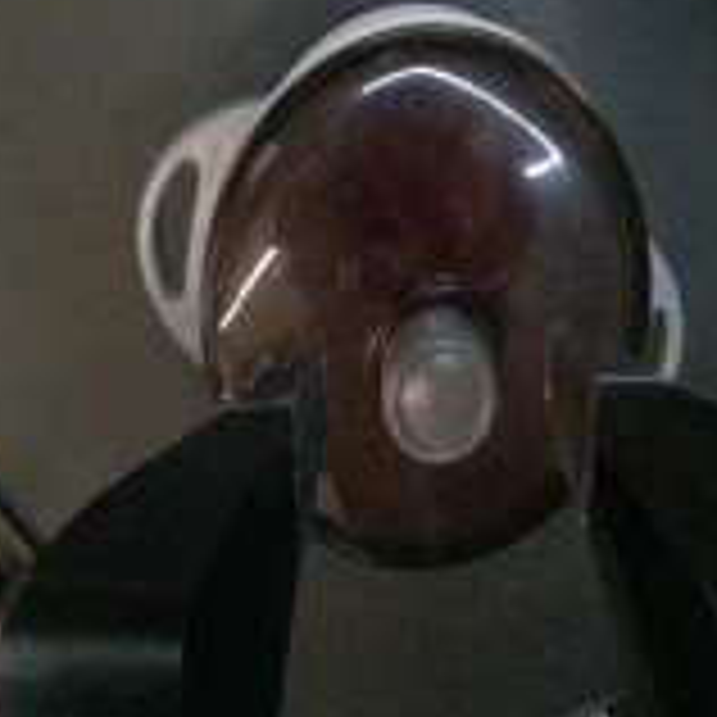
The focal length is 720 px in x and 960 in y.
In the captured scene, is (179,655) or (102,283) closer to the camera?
(179,655)

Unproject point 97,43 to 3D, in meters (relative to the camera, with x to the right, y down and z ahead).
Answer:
(-0.077, -0.070, 0.210)

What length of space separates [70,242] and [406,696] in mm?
194

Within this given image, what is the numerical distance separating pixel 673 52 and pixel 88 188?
187 mm

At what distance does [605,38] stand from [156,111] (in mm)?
139

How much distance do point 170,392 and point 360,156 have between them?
0.135 metres

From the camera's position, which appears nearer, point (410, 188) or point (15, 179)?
point (410, 188)

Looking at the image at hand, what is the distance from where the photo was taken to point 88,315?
0.244 metres

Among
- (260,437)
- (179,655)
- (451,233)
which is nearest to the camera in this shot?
(179,655)

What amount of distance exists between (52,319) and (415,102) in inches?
6.13

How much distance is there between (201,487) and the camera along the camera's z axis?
0.312ft

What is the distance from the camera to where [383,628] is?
296mm

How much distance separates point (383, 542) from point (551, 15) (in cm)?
12.6

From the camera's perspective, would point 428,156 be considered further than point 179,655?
Yes

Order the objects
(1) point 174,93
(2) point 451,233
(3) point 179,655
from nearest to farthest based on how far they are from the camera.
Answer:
(3) point 179,655, (2) point 451,233, (1) point 174,93

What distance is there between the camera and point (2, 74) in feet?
0.699

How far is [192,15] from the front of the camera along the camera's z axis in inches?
8.15

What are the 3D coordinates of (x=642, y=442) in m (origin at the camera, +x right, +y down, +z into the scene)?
(0.040, 0.009, 0.100)

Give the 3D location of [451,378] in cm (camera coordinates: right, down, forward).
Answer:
(1.8, 0.3, 14.1)

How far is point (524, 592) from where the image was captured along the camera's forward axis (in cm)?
29.2

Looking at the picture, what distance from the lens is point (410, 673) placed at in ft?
1.005

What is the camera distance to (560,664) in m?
0.308

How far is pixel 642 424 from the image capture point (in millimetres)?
101
